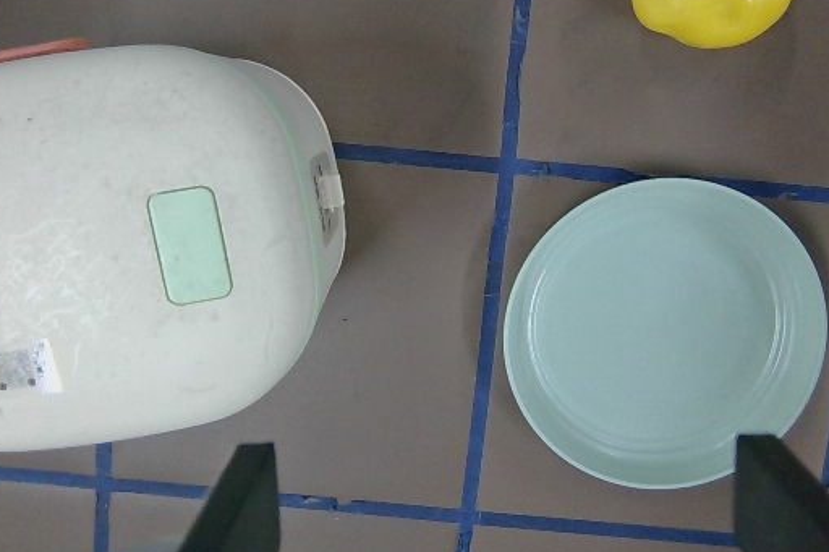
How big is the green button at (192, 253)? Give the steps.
Actual span ~ 4.4 cm
Edges: (179, 190), (202, 300)
Span in the image = sqrt((202 - 179)**2 + (300 - 190)**2) = 112 px
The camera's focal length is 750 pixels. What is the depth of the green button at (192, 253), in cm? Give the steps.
Depth = focal length * actual span / span in the image = 750 * 4.4 / 112 = 29.5 cm
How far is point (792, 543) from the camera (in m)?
0.124
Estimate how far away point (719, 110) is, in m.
0.469
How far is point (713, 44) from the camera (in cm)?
43.6
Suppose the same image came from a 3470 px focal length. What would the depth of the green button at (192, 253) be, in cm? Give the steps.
Depth = focal length * actual span / span in the image = 3470 * 4.4 / 112 = 136.3 cm
